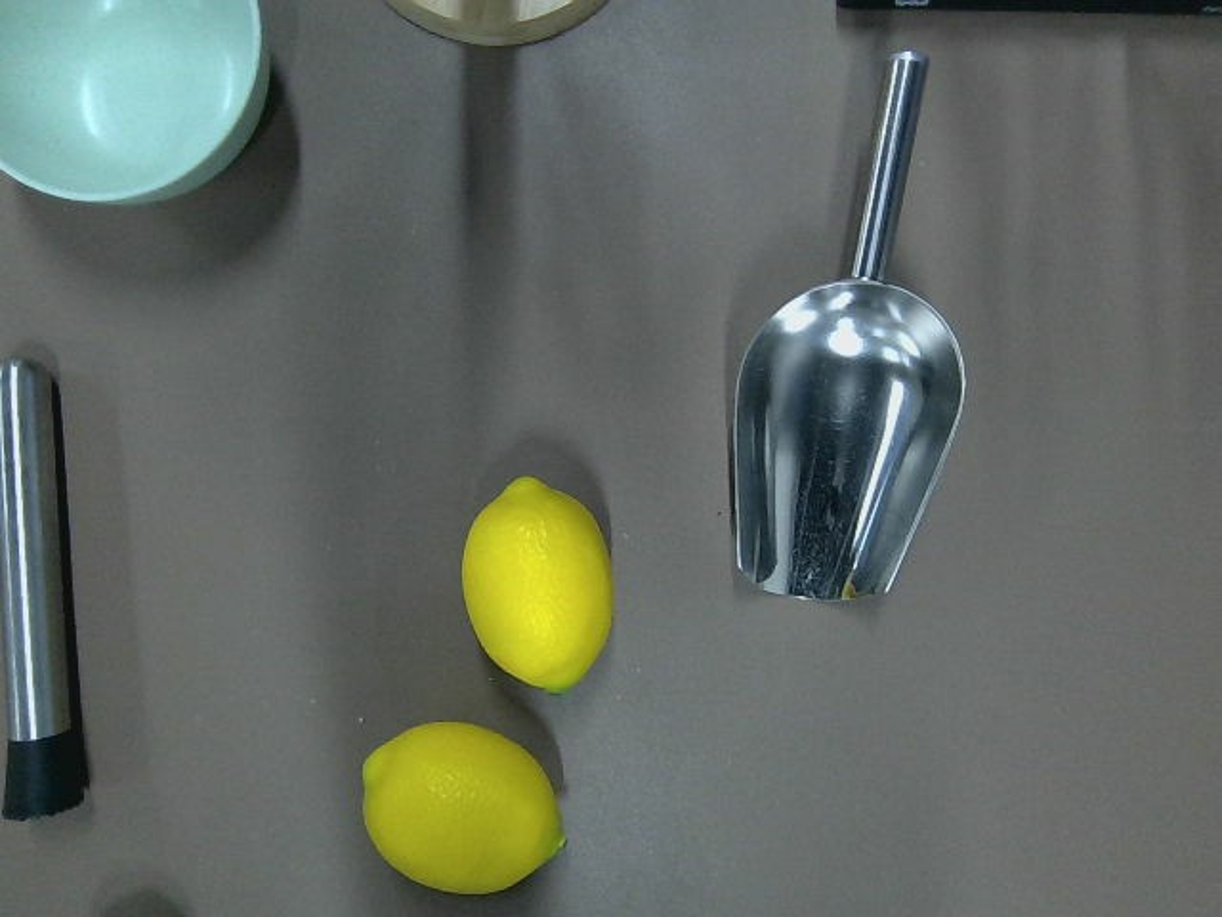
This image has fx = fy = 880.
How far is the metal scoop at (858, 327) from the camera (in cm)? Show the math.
Actual span ≈ 7.7 cm
Edge pixels: (790, 303), (960, 364)
Span in pixels = sqrt((960 - 790)^2 + (364 - 303)^2) = 181 px
Depth = focal length * actual span / span in pixels = 880 * 7.7 / 181 = 37.4 cm
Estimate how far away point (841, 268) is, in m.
0.416
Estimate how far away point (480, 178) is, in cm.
41.6
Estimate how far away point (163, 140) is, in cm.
40.7
